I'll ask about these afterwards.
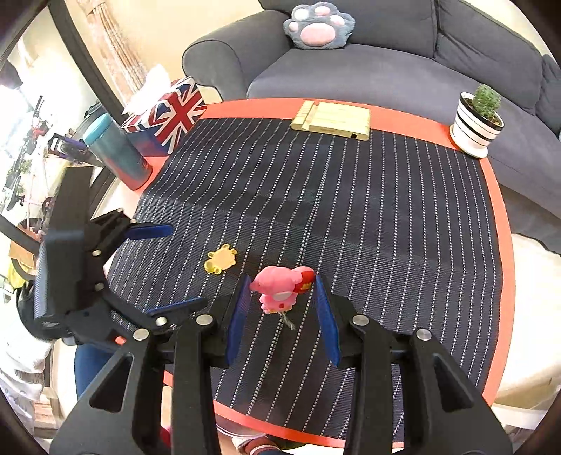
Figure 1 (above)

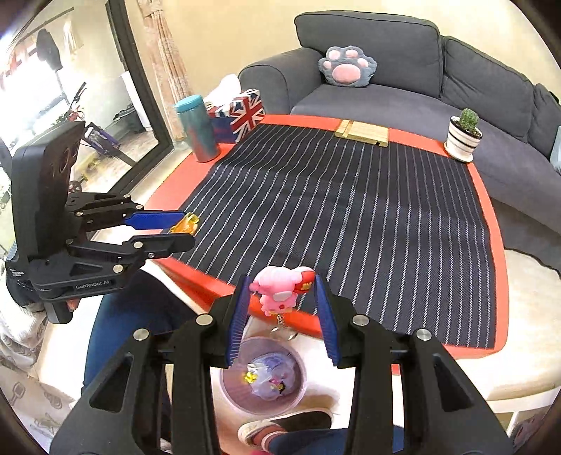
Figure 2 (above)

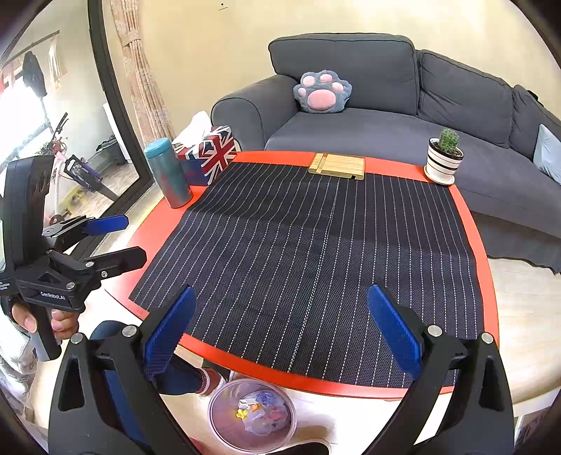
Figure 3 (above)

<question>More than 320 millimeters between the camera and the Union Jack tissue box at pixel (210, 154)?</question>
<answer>Yes</answer>
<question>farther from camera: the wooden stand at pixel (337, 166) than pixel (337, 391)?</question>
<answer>Yes</answer>
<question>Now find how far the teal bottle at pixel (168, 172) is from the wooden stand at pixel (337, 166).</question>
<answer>The segment joining the wooden stand at pixel (337, 166) and the teal bottle at pixel (168, 172) has a length of 373 millimeters.</answer>
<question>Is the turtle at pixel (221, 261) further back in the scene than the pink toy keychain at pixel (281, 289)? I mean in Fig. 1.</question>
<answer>Yes</answer>
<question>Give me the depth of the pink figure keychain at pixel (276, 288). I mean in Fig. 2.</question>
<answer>The pink figure keychain at pixel (276, 288) is at a depth of 118 millimeters.</answer>
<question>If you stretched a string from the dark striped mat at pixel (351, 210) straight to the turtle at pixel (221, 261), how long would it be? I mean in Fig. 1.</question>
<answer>The actual distance between the dark striped mat at pixel (351, 210) and the turtle at pixel (221, 261) is close to 164 millimeters.</answer>
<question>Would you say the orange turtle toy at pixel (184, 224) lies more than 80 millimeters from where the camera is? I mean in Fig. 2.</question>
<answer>Yes</answer>
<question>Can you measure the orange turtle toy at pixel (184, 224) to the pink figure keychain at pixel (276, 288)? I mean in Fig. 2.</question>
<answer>The distance of the orange turtle toy at pixel (184, 224) from the pink figure keychain at pixel (276, 288) is about 104 millimeters.</answer>
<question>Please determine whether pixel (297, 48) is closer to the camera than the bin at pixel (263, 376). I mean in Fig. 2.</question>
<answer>No</answer>
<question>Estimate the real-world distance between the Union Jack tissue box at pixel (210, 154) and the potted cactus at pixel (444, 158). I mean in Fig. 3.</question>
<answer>The Euclidean distance from the Union Jack tissue box at pixel (210, 154) to the potted cactus at pixel (444, 158) measures 547 millimeters.</answer>
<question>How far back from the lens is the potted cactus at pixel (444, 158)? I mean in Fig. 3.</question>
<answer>Looking through the camera, the potted cactus at pixel (444, 158) is about 355 millimeters away.</answer>
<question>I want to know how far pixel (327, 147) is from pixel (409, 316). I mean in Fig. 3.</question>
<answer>Pixel (409, 316) lies at a distance from pixel (327, 147) of about 683 millimeters.</answer>
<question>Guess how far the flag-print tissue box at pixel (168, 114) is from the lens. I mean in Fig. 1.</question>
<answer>The camera sees the flag-print tissue box at pixel (168, 114) at a depth of 336 millimeters.</answer>
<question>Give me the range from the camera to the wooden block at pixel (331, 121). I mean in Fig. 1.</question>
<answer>The wooden block at pixel (331, 121) sits 313 millimeters from the camera.</answer>
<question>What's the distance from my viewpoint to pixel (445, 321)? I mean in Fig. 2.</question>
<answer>The depth of pixel (445, 321) is 198 millimeters.</answer>
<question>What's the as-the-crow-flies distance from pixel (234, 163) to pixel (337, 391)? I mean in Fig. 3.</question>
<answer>Between pixel (234, 163) and pixel (337, 391), the distance is 557 millimeters.</answer>
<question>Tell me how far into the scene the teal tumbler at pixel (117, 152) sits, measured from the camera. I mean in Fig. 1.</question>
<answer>The teal tumbler at pixel (117, 152) has a depth from the camera of 278 millimeters.</answer>
